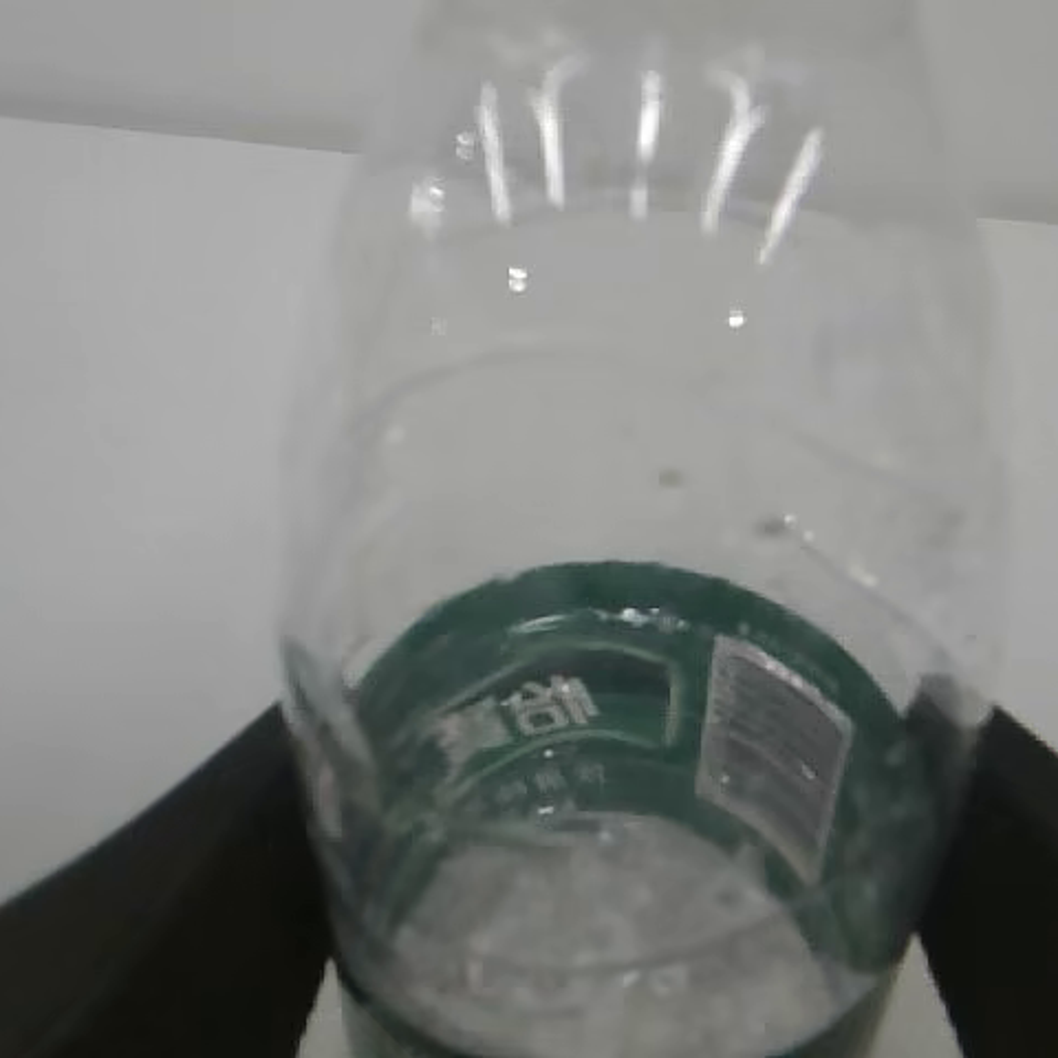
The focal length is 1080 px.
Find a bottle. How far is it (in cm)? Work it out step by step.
Pixel: (646, 441)
Edge pixels: (287, 529), (1003, 529)
Span in the image = 1003 - 287 = 716 px
True span ≈ 17.2 cm
Distance from the camera = focal length × true span / span in the image = 1080 × 17.2 / 716 = 25.9 cm
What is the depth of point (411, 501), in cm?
26.7
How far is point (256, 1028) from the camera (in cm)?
9.1
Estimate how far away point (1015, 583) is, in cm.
24.8
